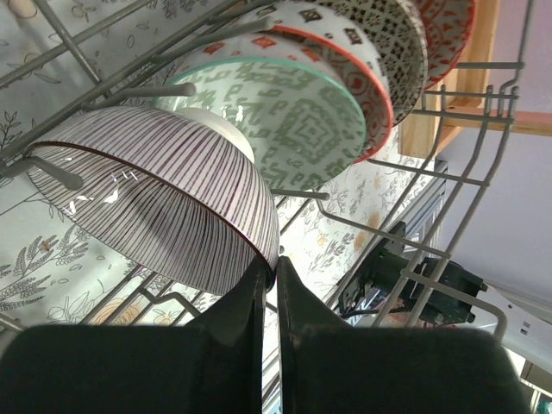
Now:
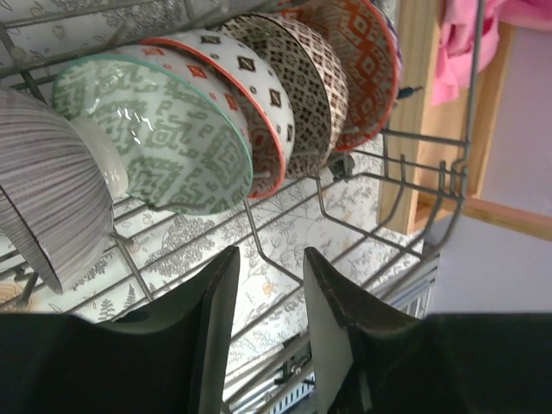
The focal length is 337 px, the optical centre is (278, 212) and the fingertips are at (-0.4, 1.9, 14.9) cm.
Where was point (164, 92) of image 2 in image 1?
[235, 76]
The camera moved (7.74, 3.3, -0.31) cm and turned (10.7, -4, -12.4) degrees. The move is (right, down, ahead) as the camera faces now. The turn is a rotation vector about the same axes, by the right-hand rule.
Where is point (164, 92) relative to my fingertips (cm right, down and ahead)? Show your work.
In image 1: (235, 76)
Lens distortion: small
Without the rotation = (235, 76) rotated by (-10.7, 4, 12.4) degrees = (282, 142)
Shift in x = 282 - 164 = 118 px
Pixels from centre = 282 - 278 = 4 px
Depth = (focal length * move right - pixels from centre * move ahead) / shift = (337 * 7.74 - 4 * (-0.31)) / 118 = (2608.38 - (-1.24)) / 118 = 2609.62 / 118 = 22.1 cm
Right of the camera = (x - centre x) * depth / focal length = (164 - 278) * 22.1 / 337 = -7.5 cm
Down from the camera = (y - centre y) * depth / focal length = (92 - 212) * 22.1 / 337 = -7.9 cm
Offset = (right, down, depth) - fingertips = (-7.5, -7.9, 22.1) - (-0.4, 1.9, 14.9) = (-7.1, -9.8, 7.2) cm
Between the fingers? no
